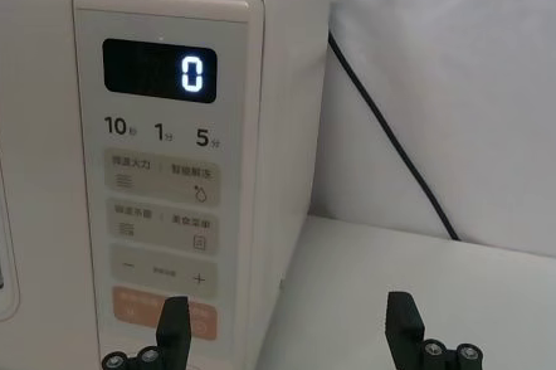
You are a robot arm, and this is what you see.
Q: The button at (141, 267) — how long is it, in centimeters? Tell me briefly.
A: About 5.8 cm.
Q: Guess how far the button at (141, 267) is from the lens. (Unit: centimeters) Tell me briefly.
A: Depth: 25.5 cm.
